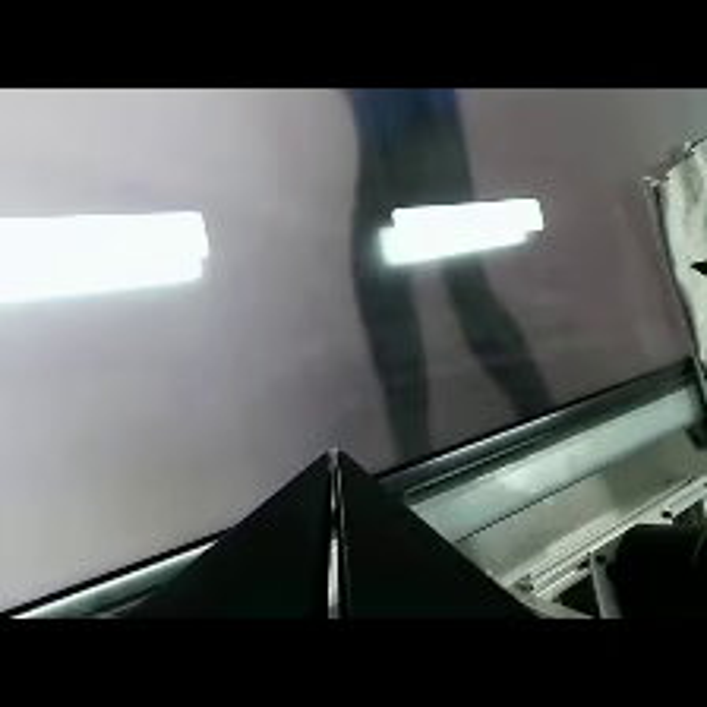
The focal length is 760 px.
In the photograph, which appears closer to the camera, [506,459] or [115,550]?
[115,550]

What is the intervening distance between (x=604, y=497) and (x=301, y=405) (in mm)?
367

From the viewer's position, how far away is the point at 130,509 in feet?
1.402

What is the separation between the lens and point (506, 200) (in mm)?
686

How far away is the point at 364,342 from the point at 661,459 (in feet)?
1.392

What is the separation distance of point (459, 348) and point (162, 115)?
29.9 centimetres

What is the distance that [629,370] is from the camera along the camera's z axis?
790mm

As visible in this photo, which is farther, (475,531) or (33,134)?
(475,531)

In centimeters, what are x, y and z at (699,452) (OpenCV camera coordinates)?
(41.8, 9.9, 85.7)

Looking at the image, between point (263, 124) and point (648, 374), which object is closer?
point (263, 124)

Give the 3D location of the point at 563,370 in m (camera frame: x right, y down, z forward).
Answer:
(0.220, 0.005, 0.714)

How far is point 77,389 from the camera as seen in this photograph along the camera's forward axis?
1.362 ft

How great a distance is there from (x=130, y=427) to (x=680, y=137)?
2.589ft

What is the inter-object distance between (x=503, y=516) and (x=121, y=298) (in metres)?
0.362

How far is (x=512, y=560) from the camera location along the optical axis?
0.625 metres

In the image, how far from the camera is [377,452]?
0.556m

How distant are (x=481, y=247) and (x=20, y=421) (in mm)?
413

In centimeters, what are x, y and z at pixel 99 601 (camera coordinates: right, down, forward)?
(-12.4, 12.7, 40.7)

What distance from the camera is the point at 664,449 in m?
0.810

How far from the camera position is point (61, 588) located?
1.306ft

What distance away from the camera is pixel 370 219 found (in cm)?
57.4
